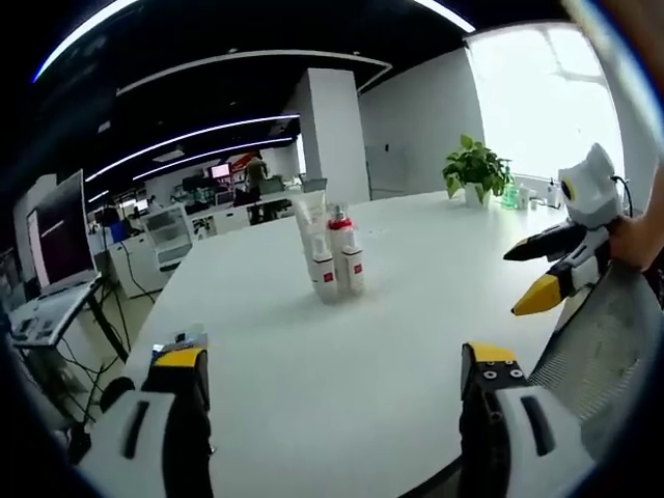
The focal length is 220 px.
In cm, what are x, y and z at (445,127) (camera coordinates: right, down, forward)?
(138.8, -153.6, 219.6)

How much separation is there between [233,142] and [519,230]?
18.790ft

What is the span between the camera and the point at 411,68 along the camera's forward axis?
7.423 feet

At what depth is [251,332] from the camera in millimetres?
308

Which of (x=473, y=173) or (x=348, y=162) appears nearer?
(x=473, y=173)

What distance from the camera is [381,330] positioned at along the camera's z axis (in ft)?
0.945

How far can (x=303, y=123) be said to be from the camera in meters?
2.901

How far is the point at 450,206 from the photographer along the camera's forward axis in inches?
38.48

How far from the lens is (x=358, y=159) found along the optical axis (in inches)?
114.21

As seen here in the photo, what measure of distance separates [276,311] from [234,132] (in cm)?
553.7

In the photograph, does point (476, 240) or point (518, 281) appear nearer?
point (518, 281)

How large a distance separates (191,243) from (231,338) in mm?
1662

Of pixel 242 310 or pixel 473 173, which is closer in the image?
pixel 242 310

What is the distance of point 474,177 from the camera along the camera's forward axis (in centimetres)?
83.5

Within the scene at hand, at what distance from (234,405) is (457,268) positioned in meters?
0.462

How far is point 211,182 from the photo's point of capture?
432.6 cm

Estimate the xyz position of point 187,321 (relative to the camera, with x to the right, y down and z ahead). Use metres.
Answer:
(-0.289, 0.141, 0.338)
